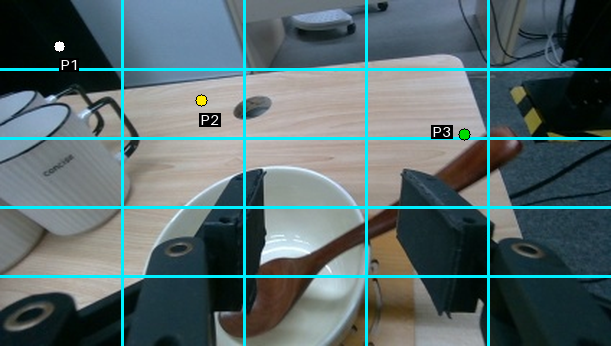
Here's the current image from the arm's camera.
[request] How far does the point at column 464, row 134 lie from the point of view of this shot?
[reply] 28.1 centimeters
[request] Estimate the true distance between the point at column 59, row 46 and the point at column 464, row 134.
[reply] 167.1 centimeters
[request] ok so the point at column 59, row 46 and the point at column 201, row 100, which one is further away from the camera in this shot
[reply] the point at column 59, row 46
